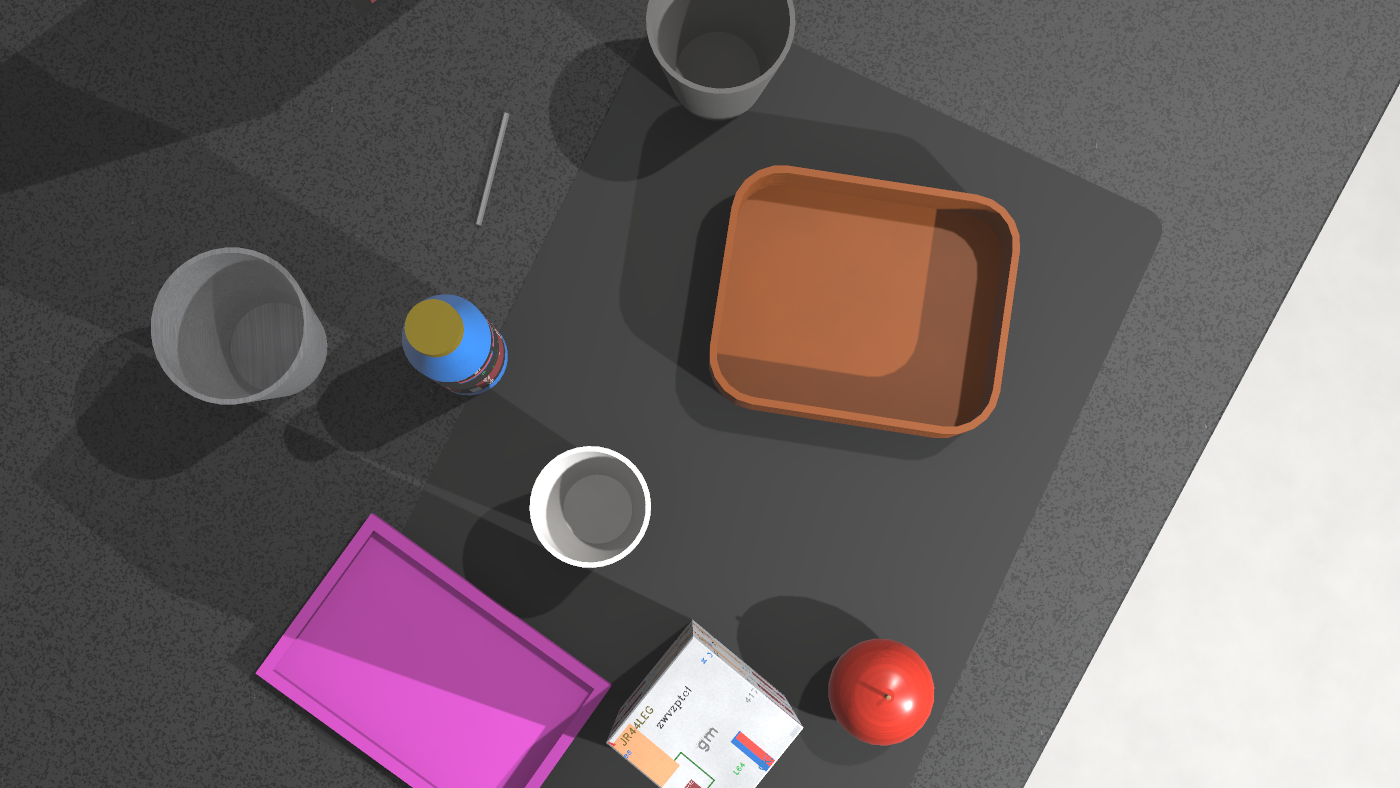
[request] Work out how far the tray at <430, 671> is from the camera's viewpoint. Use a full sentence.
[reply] The range from the camera to the tray at <430, 671> is 1046 mm.
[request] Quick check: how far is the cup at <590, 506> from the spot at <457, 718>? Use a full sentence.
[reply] The segment joining the cup at <590, 506> and the spot at <457, 718> has a length of 152 mm.
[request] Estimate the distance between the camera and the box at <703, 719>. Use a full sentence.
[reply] In this image, the depth of the box at <703, 719> is roughly 869 mm.
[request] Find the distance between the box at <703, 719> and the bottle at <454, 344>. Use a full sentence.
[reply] The bottle at <454, 344> lies at a distance from the box at <703, 719> of about 238 mm.
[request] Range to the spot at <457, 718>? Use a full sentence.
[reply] The camera is separated from the spot at <457, 718> by 1044 mm.
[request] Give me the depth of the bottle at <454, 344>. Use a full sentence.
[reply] Looking through the camera, the bottle at <454, 344> is about 916 mm away.
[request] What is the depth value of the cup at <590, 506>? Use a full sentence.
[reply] The picture puts the cup at <590, 506> at a depth of 1054 mm.
